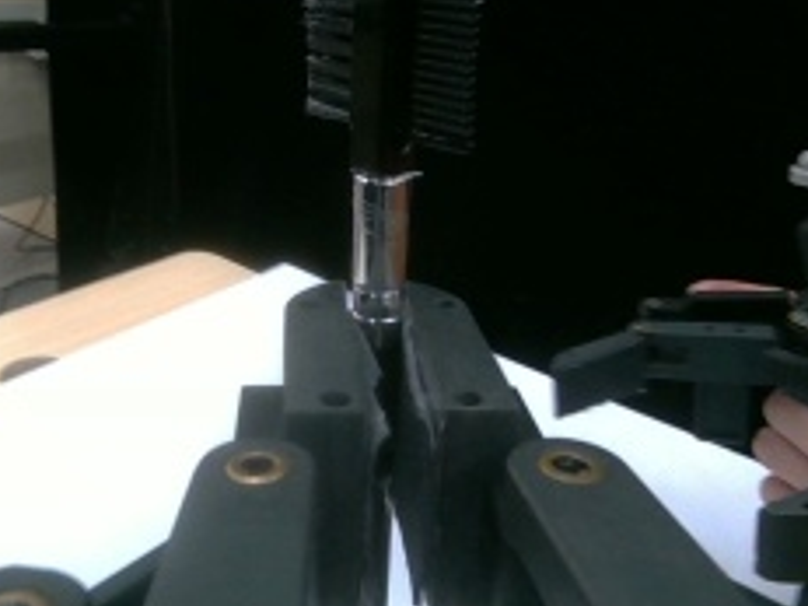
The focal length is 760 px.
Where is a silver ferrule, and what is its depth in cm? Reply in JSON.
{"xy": [383, 190], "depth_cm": 9.1}
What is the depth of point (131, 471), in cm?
40.4
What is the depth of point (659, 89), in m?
0.99
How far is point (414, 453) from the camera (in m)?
0.08
